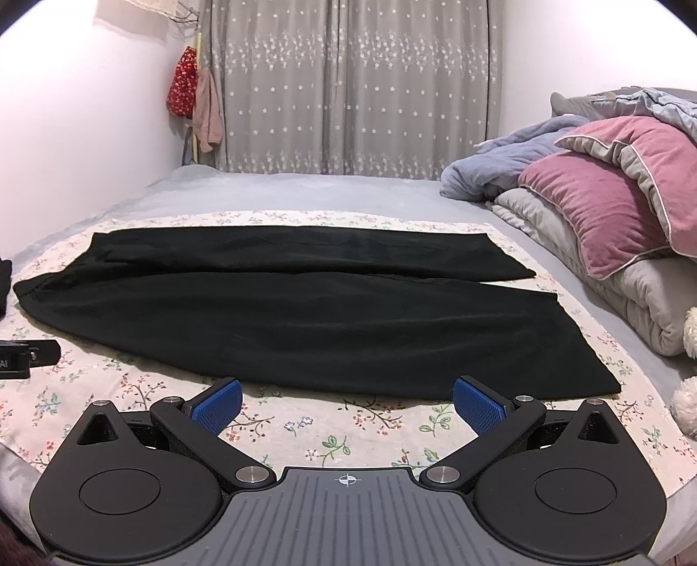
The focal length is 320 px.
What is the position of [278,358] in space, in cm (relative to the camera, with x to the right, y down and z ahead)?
(-6.9, 5.3, 30.5)

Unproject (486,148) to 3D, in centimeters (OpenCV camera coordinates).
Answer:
(63.9, -72.3, 130.4)

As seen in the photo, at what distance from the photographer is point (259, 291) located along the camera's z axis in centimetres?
41.3

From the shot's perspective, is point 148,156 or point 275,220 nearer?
point 275,220

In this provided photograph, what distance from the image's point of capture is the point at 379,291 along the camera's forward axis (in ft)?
1.411

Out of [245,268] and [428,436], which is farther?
[245,268]

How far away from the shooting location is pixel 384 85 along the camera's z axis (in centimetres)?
206.4

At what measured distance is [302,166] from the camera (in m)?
2.376

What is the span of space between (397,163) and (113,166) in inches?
81.13

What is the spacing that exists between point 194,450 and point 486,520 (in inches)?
2.42

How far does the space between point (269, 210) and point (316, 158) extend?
5.723ft

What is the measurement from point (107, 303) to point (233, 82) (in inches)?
99.33

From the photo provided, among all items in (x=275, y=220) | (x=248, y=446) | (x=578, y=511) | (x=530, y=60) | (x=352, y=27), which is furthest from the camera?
(x=352, y=27)

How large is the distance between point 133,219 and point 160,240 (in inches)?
17.06

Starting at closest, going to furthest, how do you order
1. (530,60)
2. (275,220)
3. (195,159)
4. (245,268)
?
(245,268) < (275,220) < (530,60) < (195,159)

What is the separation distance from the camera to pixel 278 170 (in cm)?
239.9

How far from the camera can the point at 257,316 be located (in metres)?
0.369

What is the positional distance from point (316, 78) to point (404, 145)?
86.2 cm

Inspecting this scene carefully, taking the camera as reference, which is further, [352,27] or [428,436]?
[352,27]

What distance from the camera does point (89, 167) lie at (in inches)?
52.33

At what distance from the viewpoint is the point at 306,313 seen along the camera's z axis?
0.375 metres

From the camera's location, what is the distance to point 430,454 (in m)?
0.215

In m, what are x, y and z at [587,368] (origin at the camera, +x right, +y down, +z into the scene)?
(0.262, 0.072, 0.284)
